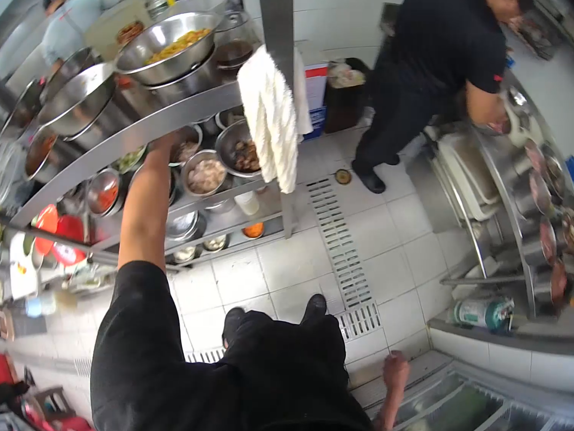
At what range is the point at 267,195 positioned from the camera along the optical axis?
95.1 centimetres

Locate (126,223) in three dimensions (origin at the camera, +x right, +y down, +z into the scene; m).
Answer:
(-0.236, 0.011, 0.288)

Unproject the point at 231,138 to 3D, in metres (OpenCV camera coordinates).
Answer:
(-0.143, -0.199, 0.576)

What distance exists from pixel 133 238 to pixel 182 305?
128.1 cm

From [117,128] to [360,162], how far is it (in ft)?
4.53

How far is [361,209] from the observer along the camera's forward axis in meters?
1.49

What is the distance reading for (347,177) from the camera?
1.56m

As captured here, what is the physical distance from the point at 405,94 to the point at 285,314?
129.3 centimetres

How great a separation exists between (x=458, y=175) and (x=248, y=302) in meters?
1.39

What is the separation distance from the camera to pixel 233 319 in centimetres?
128.9

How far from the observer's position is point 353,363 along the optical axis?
124.5cm

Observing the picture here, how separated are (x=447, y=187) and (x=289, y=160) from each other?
3.695 feet

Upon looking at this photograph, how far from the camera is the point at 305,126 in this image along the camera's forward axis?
423mm

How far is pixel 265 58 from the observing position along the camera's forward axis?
24.3 centimetres

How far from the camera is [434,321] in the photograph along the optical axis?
1.19 metres

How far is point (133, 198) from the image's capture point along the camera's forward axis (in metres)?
0.32

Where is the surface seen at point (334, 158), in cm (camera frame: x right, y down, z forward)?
(33.7, -39.9, 161.0)
